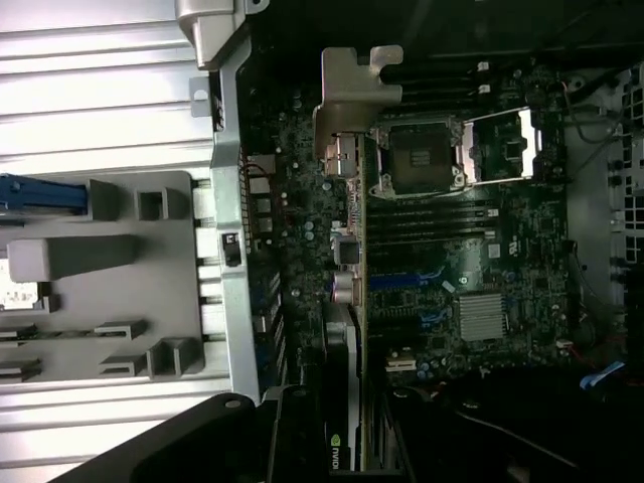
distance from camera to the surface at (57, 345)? 40.1 cm
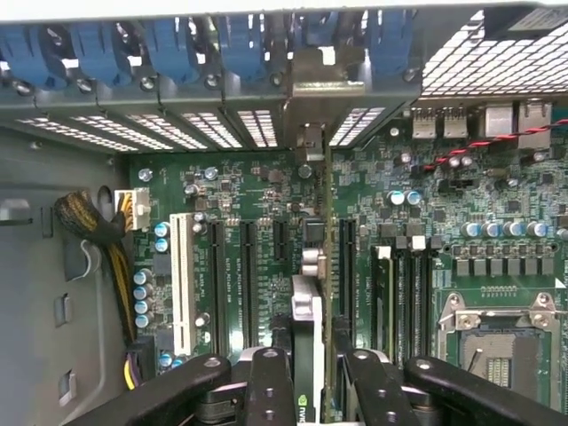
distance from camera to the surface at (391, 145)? 21.5 cm
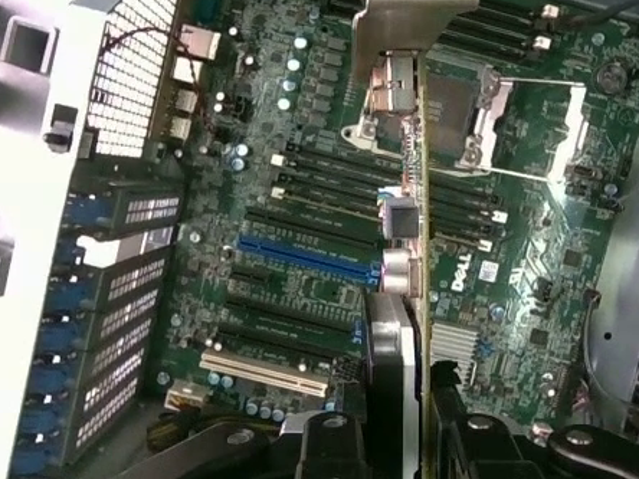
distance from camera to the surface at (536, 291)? 37.8 cm
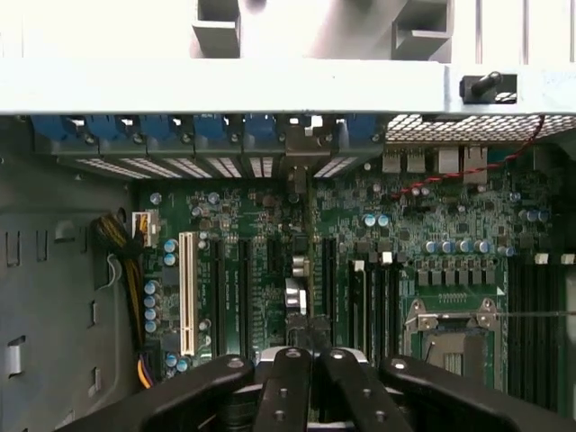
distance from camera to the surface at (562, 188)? 27.3 cm
